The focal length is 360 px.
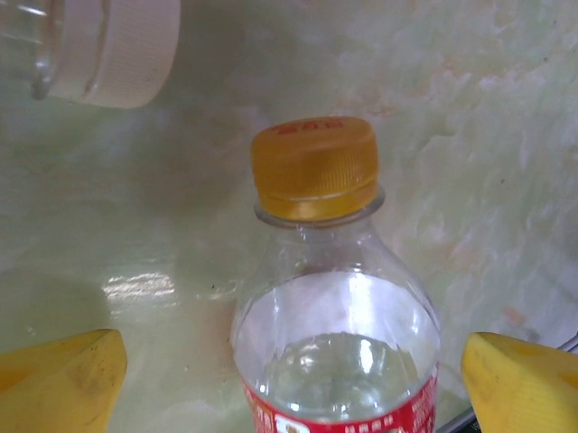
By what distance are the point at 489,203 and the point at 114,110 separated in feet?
0.685

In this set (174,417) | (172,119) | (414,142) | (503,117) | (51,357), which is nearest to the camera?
(51,357)

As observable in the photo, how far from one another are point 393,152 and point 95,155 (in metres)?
0.112

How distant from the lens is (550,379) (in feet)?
0.218

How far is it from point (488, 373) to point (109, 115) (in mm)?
110

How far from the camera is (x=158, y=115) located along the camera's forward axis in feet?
0.303

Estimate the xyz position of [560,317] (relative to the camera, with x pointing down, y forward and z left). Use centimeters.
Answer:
(11.4, 39.3, -30.4)

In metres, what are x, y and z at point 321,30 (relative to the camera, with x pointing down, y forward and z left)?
(-0.059, 0.112, -0.010)

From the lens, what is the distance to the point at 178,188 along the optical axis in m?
0.101

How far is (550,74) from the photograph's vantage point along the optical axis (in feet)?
0.689

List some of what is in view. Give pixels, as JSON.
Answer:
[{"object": "clear bottle", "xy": [336, 334]}]

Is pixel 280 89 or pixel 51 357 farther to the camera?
pixel 280 89

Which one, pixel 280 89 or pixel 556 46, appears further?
pixel 556 46

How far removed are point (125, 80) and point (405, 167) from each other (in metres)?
0.124

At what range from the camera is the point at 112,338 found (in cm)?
8.6

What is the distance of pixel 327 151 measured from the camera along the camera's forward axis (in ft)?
0.246

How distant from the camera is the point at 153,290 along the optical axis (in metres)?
0.106

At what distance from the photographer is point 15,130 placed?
3.00 inches
